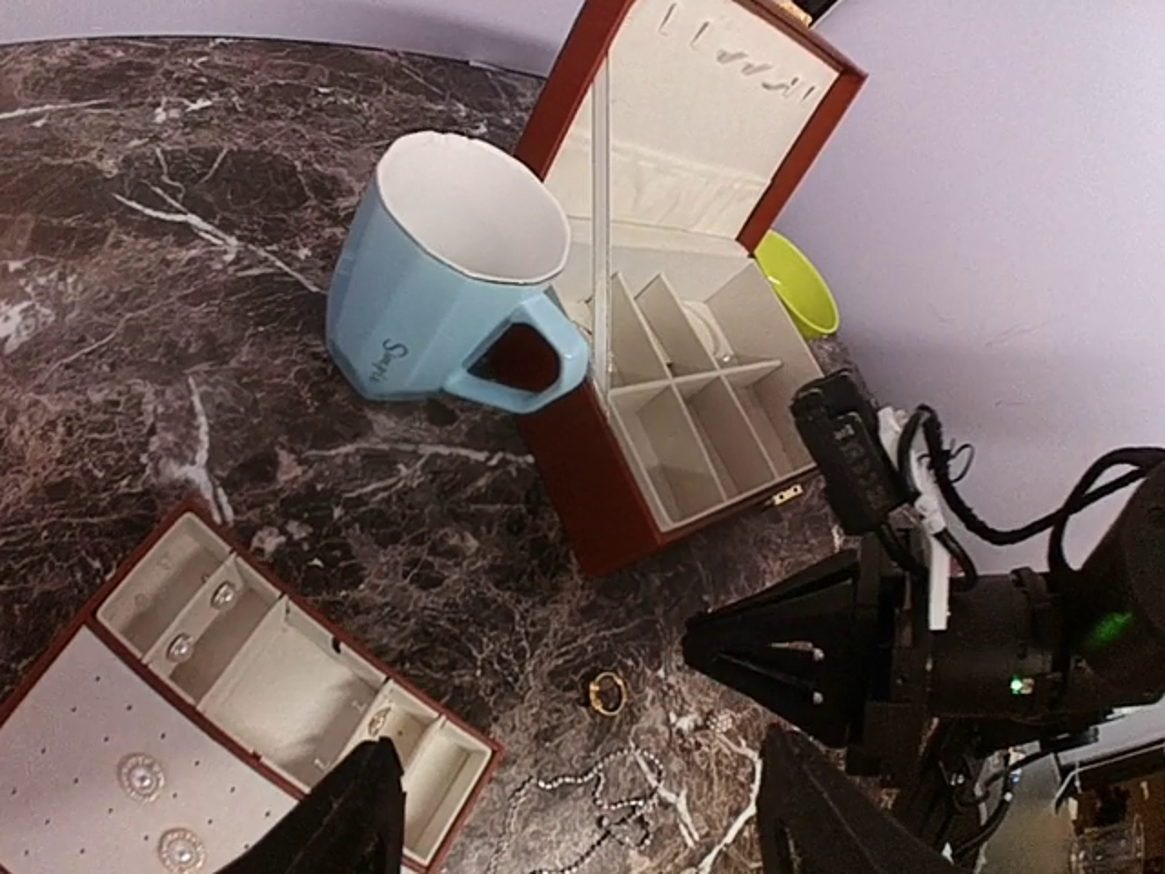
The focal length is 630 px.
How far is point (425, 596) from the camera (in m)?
0.26
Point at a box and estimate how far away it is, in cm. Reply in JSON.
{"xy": [681, 119], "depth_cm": 32.9}
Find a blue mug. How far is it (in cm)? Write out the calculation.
Location: (459, 237)
Edge pixels: (453, 392), (475, 141)
Size in the image = √((475 − 453)² + (392 − 141)²) = 252 px
Physical size ≈ 11.0 cm
Depth = focal length × physical size / size in the image = 630 × 11.0 / 252 = 27.5 cm
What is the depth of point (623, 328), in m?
0.39
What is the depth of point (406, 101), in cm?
41.6
